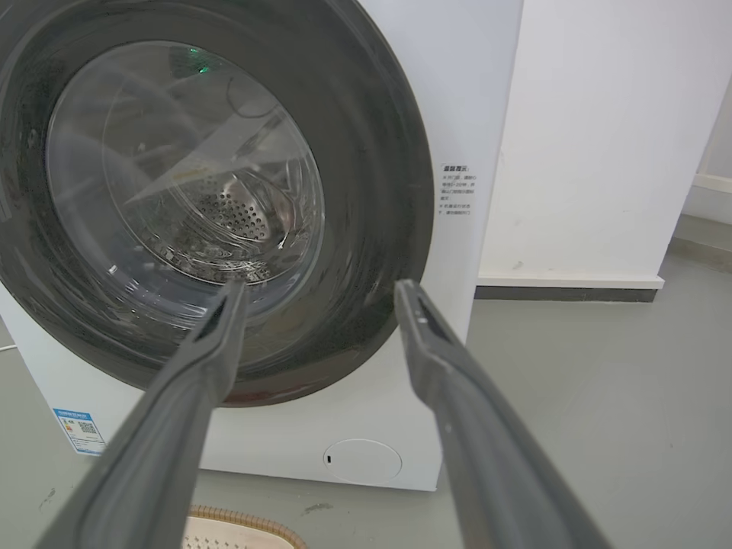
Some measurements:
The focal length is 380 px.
Can you see a baseboard? (yes/no) -> yes
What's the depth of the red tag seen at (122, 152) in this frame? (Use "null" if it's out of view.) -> null
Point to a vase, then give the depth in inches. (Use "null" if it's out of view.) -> null
